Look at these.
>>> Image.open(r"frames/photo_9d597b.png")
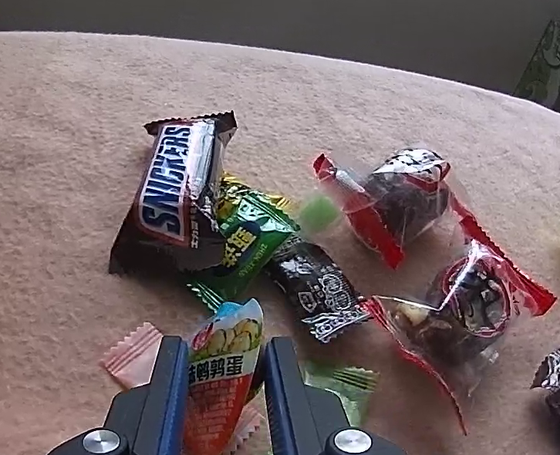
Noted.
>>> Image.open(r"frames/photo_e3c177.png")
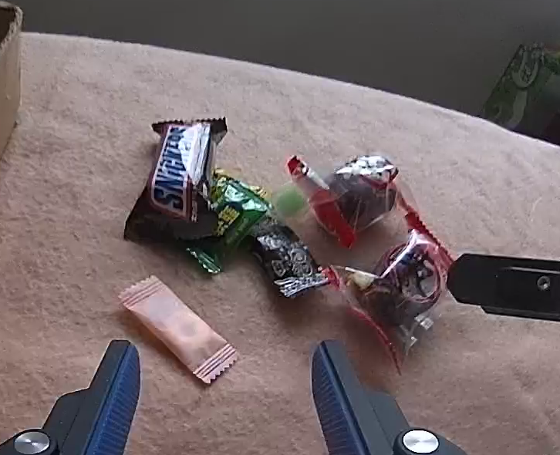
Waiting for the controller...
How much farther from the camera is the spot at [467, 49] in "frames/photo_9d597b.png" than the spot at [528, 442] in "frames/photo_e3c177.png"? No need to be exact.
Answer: 64cm
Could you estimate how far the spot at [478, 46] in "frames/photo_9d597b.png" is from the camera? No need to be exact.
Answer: 83cm
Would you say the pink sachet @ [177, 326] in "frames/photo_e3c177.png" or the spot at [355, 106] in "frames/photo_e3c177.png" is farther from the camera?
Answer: the spot at [355, 106] in "frames/photo_e3c177.png"
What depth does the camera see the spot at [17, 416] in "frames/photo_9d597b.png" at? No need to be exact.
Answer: 11cm
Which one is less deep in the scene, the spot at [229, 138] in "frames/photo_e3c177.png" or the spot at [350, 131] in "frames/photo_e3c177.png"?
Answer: the spot at [229, 138] in "frames/photo_e3c177.png"
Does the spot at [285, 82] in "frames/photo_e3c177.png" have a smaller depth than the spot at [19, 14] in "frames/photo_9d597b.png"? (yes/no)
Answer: yes
